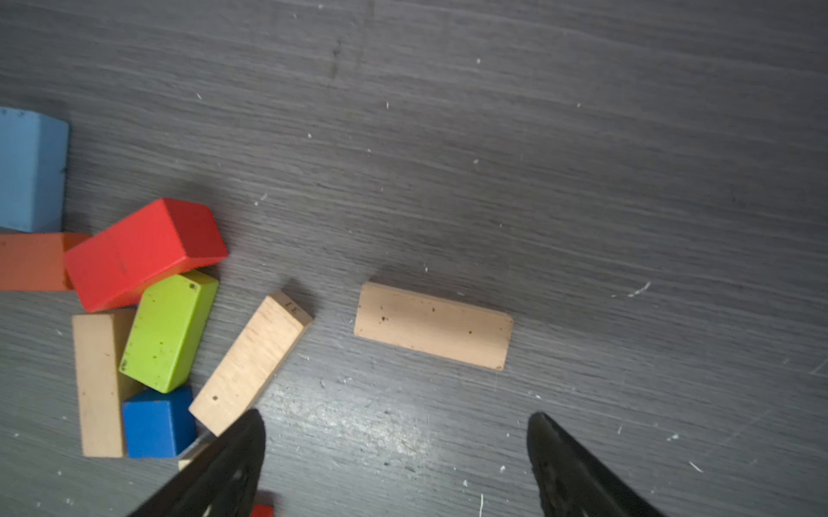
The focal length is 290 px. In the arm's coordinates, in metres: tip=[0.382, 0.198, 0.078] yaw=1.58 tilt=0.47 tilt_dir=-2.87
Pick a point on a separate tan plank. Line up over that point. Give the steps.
Separate tan plank: at (432, 325)
Going straight down, the gripper lands at: (411, 360)
Gap right in the picture ≈ 0.012 m
Gap up in the picture ≈ 0.021 m
Picture right, in the arm's axes = (cos(yaw), sin(yaw)) = (cos(1.58), sin(1.58)) = (-0.009, 1.000)
Picture up, in the arm's axes = (-sin(yaw), cos(yaw)) = (-1.000, -0.009)
Move = gap right · picture right + gap up · picture up = 0.012 · (-0.009, 1.000) + 0.021 · (-1.000, -0.009) = (-0.021, 0.012) m
Target = tip + move = (0.382, 0.198) + (-0.021, 0.012) = (0.361, 0.210) m
Length of the move = √((-0.021)² + 0.012²) = 0.024 m
Lined up to begin with (within 0.02 m)? 0.024 ≥ 0.02, so no
